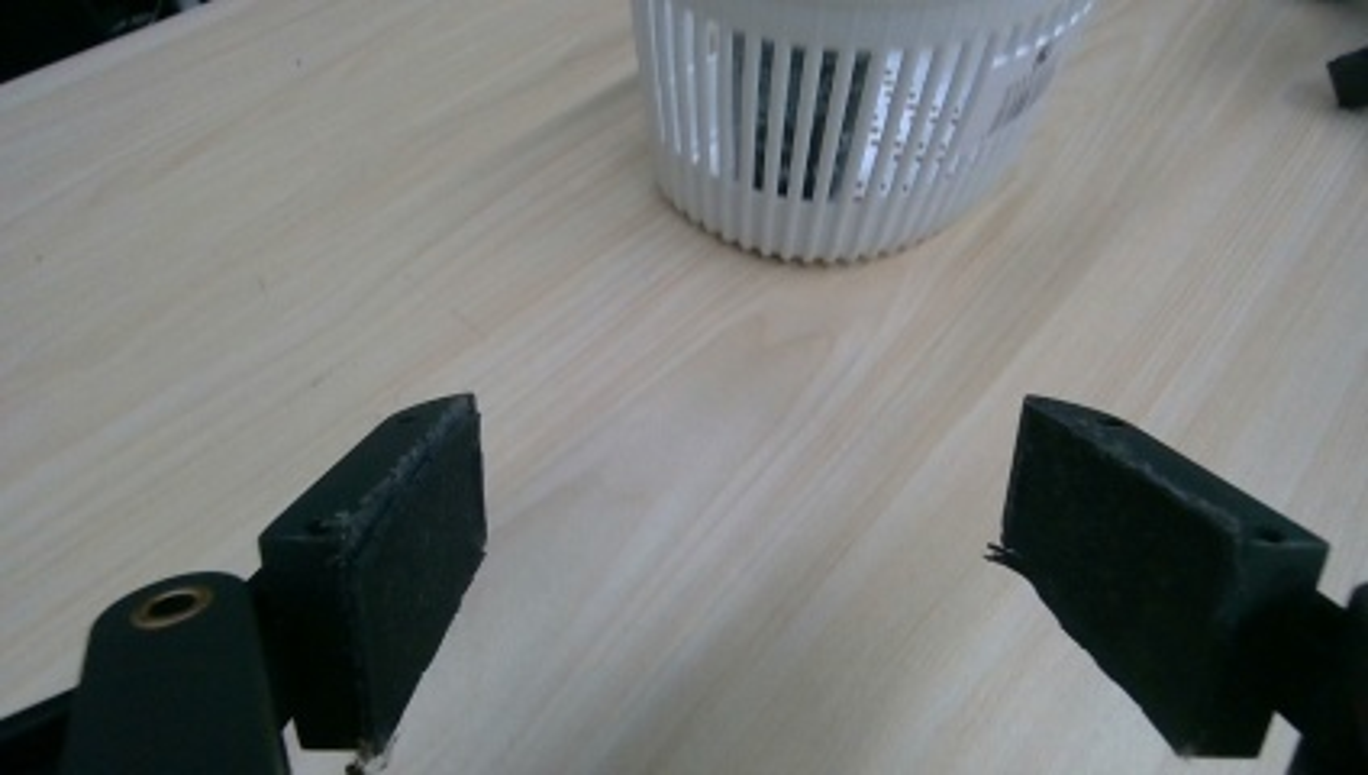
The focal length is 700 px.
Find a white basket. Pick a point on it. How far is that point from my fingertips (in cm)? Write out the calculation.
Where the fingertips would meet: pixel (743, 434), depth ≈ 11.4 cm
White basket: pixel (843, 108), depth ≈ 18.7 cm
Ahead = object depth - fingertip depth = 18.7 - 11.4 = 7.3 cm
Right of the fingertips ≈ 3.3 cm
Down from the fingertips ≈ -8.2 cm
Distance = sqrt(ahead^2 + right^2 + down^2) = sqrt(7.3^2 + 3.3^2 + (-8.2)^2) = 11.5 cm
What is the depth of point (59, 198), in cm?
27.3
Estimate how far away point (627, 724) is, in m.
0.17
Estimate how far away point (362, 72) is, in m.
0.32
